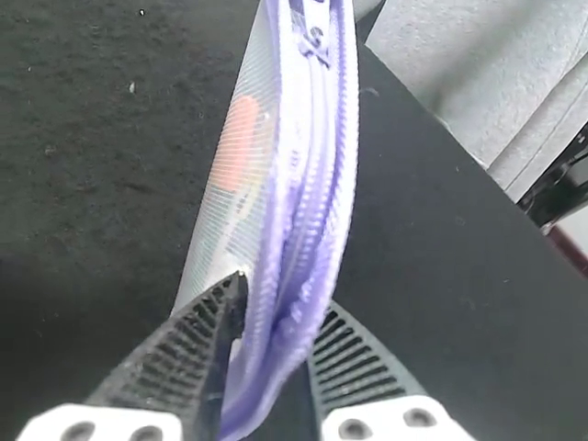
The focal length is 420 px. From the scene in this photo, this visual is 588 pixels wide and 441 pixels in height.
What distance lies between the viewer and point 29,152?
0.28 m

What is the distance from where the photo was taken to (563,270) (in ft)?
1.46

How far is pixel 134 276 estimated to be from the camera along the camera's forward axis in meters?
0.27

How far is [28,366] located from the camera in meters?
0.23

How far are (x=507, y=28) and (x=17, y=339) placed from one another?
1.991 ft

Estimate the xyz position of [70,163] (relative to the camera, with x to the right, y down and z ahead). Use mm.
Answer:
(-150, -36, 287)

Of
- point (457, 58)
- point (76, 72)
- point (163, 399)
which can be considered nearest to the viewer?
point (163, 399)

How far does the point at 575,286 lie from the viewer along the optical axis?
17.37 inches

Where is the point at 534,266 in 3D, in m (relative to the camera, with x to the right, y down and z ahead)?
(0.251, 0.052, 0.428)

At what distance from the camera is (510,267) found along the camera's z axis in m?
0.41

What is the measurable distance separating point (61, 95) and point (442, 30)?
0.48 meters

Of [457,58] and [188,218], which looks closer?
[188,218]

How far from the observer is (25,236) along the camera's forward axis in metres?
0.26

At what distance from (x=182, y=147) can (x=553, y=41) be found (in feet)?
1.54

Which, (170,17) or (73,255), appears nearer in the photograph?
(73,255)

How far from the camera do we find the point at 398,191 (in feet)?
1.31

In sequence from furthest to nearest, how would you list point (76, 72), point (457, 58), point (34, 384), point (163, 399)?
point (457, 58), point (76, 72), point (34, 384), point (163, 399)

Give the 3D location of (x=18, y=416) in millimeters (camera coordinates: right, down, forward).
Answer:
(-140, 104, 214)

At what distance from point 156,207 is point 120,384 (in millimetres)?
222

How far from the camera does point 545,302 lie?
0.41 meters

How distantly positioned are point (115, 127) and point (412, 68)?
0.44 metres

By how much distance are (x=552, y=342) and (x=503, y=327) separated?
6.0 cm
